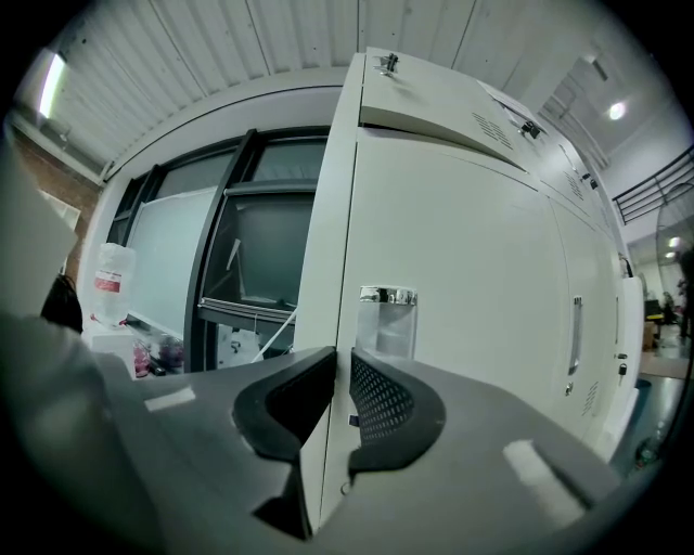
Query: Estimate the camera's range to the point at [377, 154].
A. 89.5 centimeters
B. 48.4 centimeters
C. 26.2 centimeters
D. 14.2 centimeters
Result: D
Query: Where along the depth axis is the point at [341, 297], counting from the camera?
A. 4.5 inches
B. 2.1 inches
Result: A
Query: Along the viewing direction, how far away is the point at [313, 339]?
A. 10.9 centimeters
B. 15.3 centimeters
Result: A
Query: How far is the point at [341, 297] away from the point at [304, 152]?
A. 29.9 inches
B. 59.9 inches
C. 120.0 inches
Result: B
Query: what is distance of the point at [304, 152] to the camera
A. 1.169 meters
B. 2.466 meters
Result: A
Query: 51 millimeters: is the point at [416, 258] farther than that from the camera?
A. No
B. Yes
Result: B
